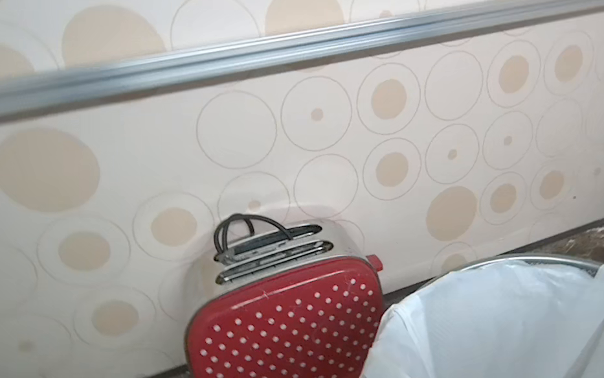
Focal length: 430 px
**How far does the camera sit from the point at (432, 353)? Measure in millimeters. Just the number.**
352

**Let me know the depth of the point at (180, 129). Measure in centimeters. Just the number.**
60.5

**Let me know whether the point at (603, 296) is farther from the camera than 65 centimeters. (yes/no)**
no

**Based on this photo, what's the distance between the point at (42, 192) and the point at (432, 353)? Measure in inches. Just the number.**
19.9

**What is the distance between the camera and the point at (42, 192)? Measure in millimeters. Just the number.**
604

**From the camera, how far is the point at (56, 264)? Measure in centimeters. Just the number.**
64.7

